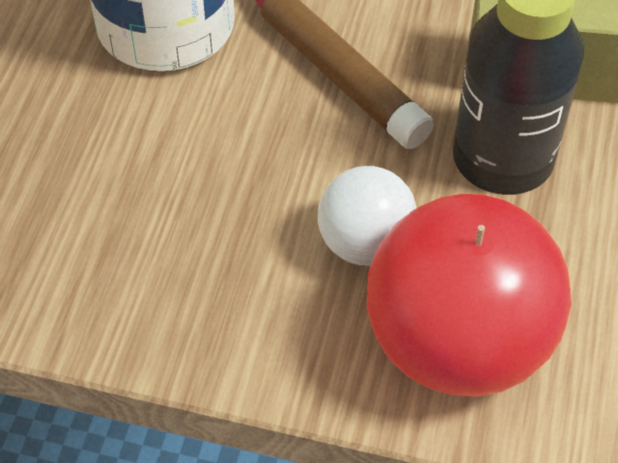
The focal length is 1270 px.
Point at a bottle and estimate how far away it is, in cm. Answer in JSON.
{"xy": [517, 94], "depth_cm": 52.4}
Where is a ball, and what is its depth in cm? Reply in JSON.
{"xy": [362, 211], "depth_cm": 52.8}
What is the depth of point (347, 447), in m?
0.51
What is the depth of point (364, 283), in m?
0.56
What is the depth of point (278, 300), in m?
0.55
